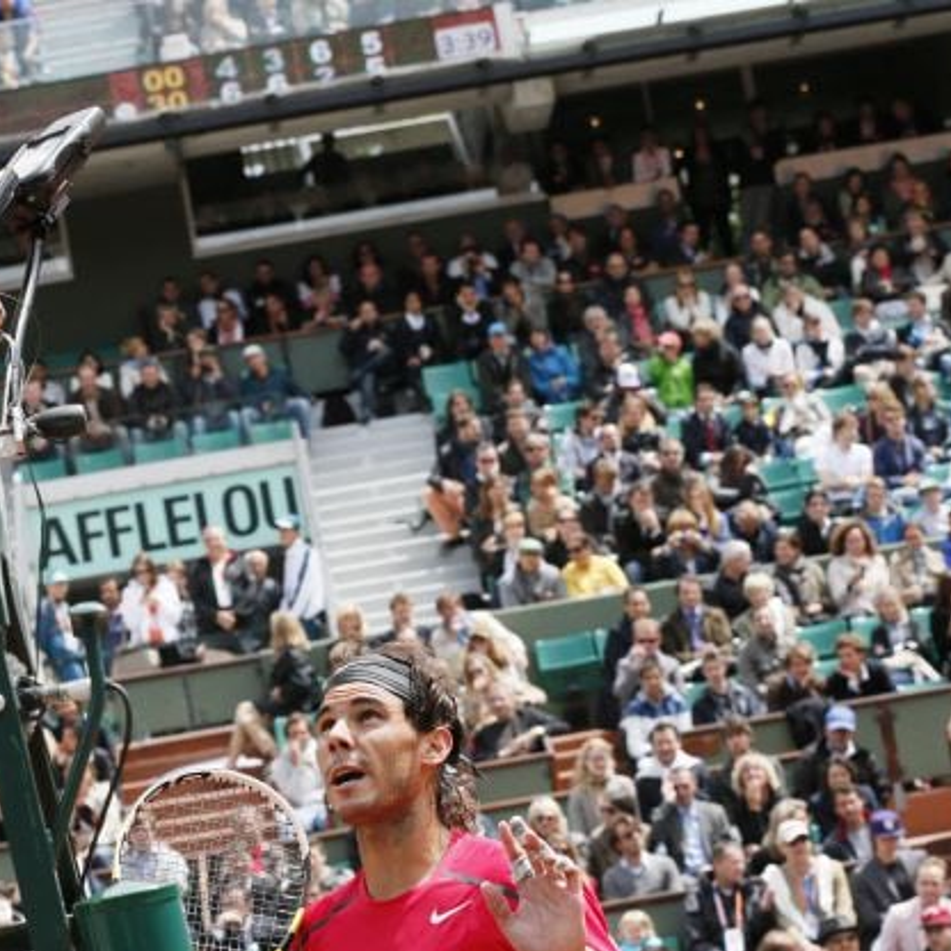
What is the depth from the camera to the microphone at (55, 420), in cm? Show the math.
Edge pixels: (30, 428), (88, 417)
Actual span across the view: about 8.7 cm
Apparent span = sqrt((88 - 30)^2 + (428 - 417)^2) = 59 px
Focal length: about 2940 px
Depth = focal length * actual span / apparent span = 2940 * 8.7 / 59 = 433.5 cm
